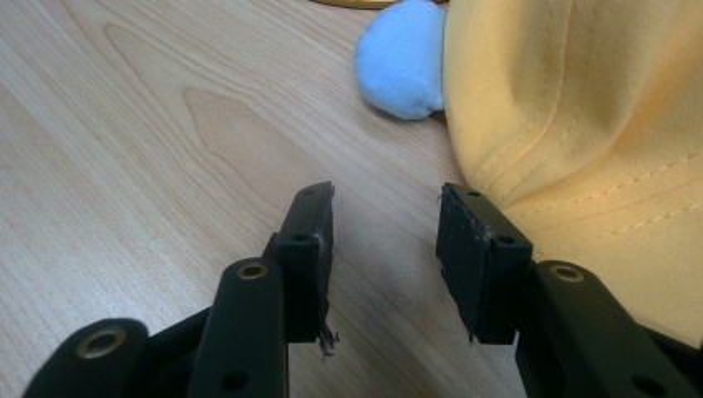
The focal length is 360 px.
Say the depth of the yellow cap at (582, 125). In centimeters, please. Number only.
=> 11.4
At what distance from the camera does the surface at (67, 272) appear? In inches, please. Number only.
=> 4.3
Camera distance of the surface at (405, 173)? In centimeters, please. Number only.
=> 12.5
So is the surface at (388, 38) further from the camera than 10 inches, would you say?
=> No
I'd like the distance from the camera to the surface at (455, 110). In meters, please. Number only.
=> 0.121
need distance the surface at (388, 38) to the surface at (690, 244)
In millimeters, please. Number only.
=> 114
